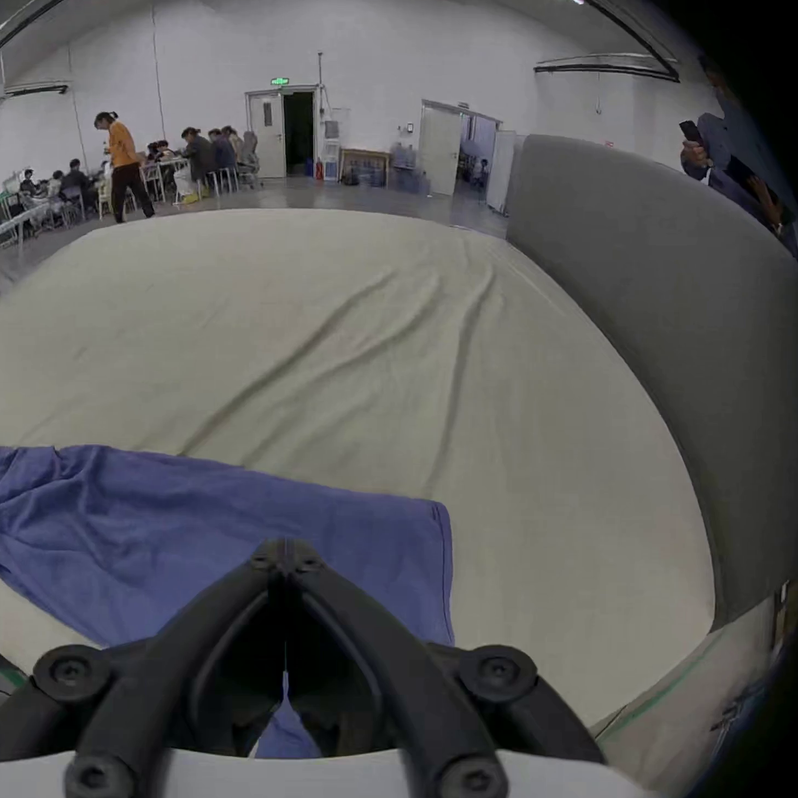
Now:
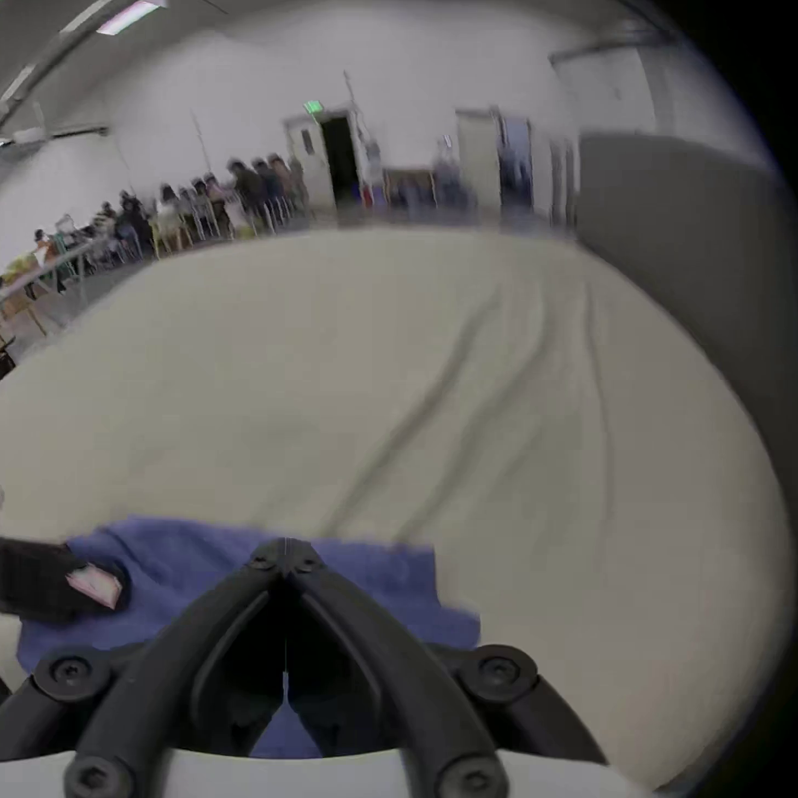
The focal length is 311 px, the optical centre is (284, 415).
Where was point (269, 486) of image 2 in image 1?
[145, 431]
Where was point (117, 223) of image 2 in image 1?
[62, 185]
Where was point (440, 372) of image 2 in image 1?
[303, 344]
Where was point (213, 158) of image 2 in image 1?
[169, 124]
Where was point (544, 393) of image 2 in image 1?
[397, 366]
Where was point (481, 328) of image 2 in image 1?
[358, 307]
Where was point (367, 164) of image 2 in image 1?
[324, 142]
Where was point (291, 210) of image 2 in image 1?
[240, 180]
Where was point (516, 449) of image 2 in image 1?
[352, 409]
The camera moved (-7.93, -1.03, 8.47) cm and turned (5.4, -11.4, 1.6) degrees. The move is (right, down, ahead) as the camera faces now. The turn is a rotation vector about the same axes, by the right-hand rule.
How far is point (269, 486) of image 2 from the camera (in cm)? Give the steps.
Same point in image 1: (145, 431)
Lens distortion: too large to triangulate
Depth by eye ≈ 28.5 cm
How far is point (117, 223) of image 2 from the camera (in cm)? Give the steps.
Same point in image 1: (62, 185)
Lens distortion: too large to triangulate
Depth by eye ≈ 452.0 cm
